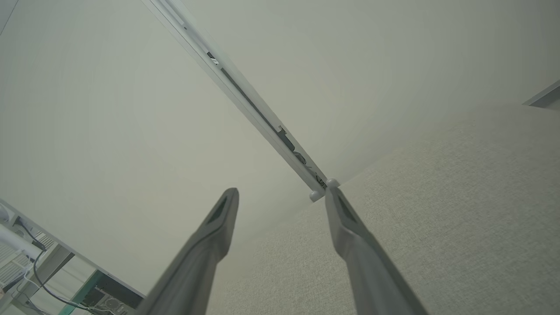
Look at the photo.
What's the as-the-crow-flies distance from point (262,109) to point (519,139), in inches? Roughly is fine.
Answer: ~23 inches
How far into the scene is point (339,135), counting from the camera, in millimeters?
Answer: ~706 millimeters
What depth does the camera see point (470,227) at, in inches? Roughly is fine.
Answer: ~9 inches
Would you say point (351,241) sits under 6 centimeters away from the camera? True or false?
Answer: false
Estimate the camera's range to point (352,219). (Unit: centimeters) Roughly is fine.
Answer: ~9 centimeters
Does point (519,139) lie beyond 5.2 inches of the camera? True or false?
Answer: true
